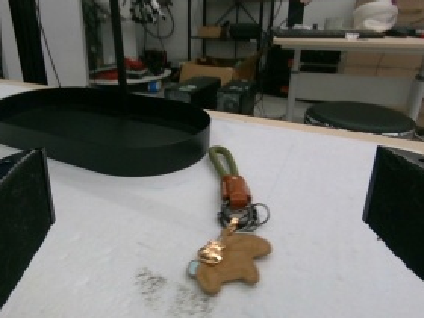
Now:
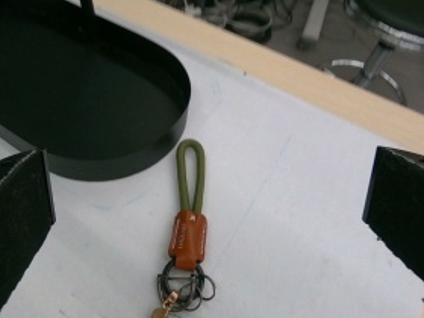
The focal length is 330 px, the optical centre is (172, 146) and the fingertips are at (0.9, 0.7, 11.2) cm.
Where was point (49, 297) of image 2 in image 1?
[127, 236]
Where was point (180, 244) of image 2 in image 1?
[230, 189]
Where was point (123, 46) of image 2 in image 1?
[148, 113]
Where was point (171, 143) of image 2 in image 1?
[203, 151]
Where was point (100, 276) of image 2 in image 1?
[167, 221]
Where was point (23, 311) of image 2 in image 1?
[106, 245]
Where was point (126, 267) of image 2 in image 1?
[187, 216]
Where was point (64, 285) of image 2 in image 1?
[138, 229]
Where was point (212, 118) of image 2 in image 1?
[229, 141]
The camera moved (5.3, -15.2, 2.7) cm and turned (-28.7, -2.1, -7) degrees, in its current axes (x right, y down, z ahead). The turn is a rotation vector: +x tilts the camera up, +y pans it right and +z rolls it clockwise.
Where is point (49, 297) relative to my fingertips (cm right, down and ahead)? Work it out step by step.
Match in image 1: (127, 236)
Lens distortion: small
Without the rotation = (127, 236) rotated by (28.7, 2.1, 7) degrees = (139, 62)
Shift in y = 62 − 297 = -235 px
Pixels from centre = 62 − 146 = -84 px
Depth = (focal length × move down − pixels from centre × move ahead) ÷ shift = (330 × (-15.2) − (-84) × 2.7) ÷ (-235) = (-5016 − (-226.8)) ÷ (-235) = -4789.2 ÷ (-235) = 20.4 cm
Right of the camera = (x − centre x) × depth ÷ focal length = (49 − 172) × 20.4 ÷ 330 = -7.6 cm
Down from the camera = (y − centre y) × depth ÷ focal length = (297 − 146) × 20.4 ÷ 330 = 9.3 cm
From the fingertips = (right, down, depth) − fingertips = (-7.6, 9.3, 20.4) − (0.9, 0.7, 11.2) = (-8.5, 8.6, 9.2) cm
Between the fingers? no
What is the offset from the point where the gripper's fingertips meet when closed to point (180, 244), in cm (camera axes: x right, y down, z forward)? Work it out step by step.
Match in image 1: (230, 189)
Lens distortion: small
Without the rotation = (230, 189) rotated by (28.7, 2.1, 7) degrees = (251, 26)
Shift in y = 26 − 244 = -218 px
Pixels from centre = 26 − 146 = -120 px
Depth = (focal length × move down − pixels from centre × move ahead) ÷ shift = (330 × (-15.2) − (-120) × 2.7) ÷ (-218) = (-5016 − (-324)) ÷ (-218) = -4692 ÷ (-218) = 21.5 cm
Right of the camera = (x − centre x) × depth ÷ focal length = (180 − 172) × 21.5 ÷ 330 = 0.5 cm
Down from the camera = (y − centre y) × depth ÷ focal length = (244 − 146) × 21.5 ÷ 330 = 6.4 cm
From the fingertips = (right, down, depth) − fingertips = (0.5, 6.4, 21.5) − (0.9, 0.7, 11.2) = (-0.4, 5.7, 10.3) cm
Between the fingers? no
